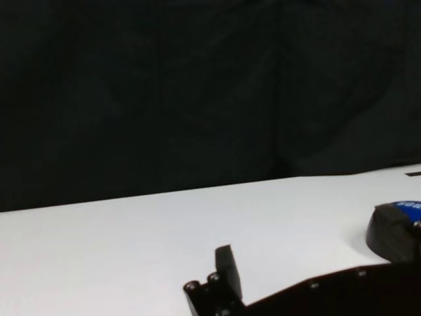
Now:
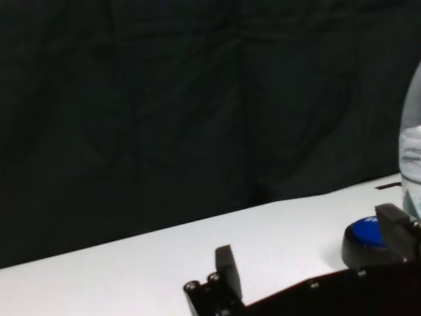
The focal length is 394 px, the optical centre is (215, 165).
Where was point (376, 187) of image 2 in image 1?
[406, 174]
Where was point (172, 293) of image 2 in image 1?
[182, 257]
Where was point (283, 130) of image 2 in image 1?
[315, 101]
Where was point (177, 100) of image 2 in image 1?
[207, 56]
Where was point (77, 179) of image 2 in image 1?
[95, 129]
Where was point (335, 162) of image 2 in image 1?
[366, 142]
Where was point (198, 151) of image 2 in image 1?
[223, 115]
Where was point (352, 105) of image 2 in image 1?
[394, 83]
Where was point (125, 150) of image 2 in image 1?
[147, 104]
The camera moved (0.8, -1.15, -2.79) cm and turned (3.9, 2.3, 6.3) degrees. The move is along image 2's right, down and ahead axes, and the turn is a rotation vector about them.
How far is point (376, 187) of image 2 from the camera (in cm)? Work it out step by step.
Same point in image 1: (406, 174)
Lens distortion: small
Corrected for the turn = (406, 174) rotated by (-3.9, -2.3, -6.3) degrees = (389, 181)
Parallax in x = 389 − 376 = 13 px
Pixels from centre = 389 − 215 = 174 px
Depth = (focal length × move right − pixels from centre × move ahead) ÷ parallax = (394 × 0.8 − 174 × (-2.79)) ÷ 13 = (315.2 − (-485.46)) ÷ 13 = 800.66 ÷ 13 = 61.6 cm
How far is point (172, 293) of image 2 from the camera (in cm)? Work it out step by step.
Same point in image 1: (182, 257)
Lens distortion: small
Corrected for the turn = (182, 257) rotated by (-3.9, -2.3, -6.3) degrees = (177, 290)
Parallax in x = 177 − 172 = 5 px, too small to triangulate
Estimated depth ≈ 39.9 cm
